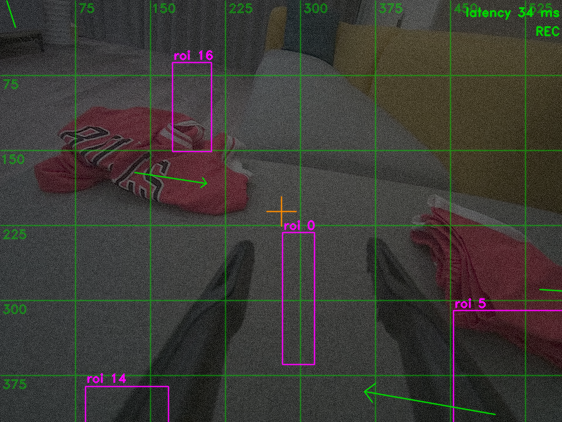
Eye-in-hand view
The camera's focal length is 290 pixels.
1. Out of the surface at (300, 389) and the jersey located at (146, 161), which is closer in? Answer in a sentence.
For the surface at (300, 389) versus the jersey located at (146, 161), closer to the camera is the surface at (300, 389).
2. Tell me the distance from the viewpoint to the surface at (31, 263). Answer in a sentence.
The surface at (31, 263) sits 9.2 inches from the camera.
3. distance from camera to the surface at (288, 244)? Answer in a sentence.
The distance between the lens and the surface at (288, 244) is 11.2 inches.
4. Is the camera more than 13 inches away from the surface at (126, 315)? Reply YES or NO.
NO
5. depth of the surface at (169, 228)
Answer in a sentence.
By my estimate, the surface at (169, 228) is 11.1 inches from the camera.
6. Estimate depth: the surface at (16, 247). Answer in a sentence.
Along the camera's viewing axis, the surface at (16, 247) is 9.7 inches out.
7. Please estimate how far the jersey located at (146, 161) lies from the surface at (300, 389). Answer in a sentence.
The vector from the jersey located at (146, 161) to the surface at (300, 389) has a length of 10.9 inches.
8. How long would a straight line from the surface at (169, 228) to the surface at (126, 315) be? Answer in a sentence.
The estimated distance from the surface at (126, 315) to the surface at (169, 228) is 3.8 inches.
